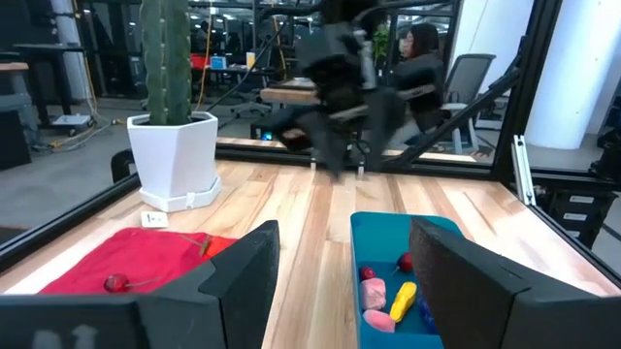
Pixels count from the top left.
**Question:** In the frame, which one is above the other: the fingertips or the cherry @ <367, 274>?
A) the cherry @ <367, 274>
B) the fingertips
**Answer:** B

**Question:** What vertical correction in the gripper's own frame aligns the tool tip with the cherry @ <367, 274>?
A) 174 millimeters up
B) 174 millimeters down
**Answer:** B

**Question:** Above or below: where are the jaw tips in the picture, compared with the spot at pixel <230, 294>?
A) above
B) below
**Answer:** A

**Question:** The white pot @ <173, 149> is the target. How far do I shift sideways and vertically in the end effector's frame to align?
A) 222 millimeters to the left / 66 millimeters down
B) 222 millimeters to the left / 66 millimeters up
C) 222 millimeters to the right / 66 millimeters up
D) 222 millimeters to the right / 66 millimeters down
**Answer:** A

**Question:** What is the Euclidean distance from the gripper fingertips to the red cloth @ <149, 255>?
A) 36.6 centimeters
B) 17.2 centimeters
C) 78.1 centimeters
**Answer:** A

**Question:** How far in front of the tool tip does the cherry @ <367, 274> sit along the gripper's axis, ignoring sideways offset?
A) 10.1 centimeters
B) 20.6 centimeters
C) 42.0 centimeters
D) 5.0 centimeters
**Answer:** B

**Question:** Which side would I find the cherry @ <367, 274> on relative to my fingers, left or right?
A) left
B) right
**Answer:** B

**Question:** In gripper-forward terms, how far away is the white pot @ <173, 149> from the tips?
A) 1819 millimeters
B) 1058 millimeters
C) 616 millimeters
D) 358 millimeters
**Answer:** D

